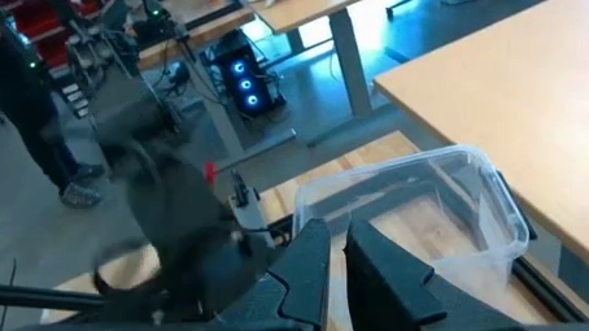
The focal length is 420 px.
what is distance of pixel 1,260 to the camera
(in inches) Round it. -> approx. 99 inches
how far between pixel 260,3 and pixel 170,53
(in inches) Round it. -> approx. 20 inches
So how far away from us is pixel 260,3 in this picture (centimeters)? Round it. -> approx. 211 centimeters
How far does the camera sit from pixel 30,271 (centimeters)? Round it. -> approx. 233 centimeters
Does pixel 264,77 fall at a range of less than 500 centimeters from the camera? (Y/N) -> Y
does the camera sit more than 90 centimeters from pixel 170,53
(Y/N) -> Y
